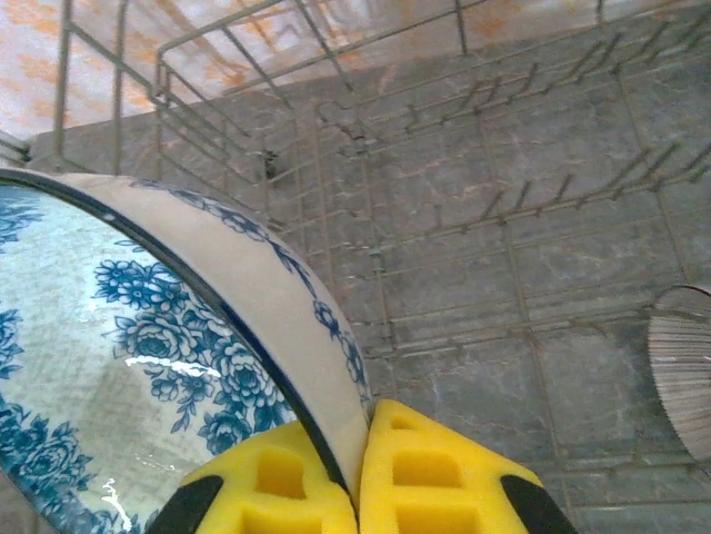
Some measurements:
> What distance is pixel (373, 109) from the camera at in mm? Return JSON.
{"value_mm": 455}
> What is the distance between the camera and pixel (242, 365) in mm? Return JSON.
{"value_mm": 132}
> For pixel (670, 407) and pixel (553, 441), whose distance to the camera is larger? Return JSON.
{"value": "pixel (553, 441)"}
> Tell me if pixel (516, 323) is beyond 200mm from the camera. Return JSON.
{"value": true}
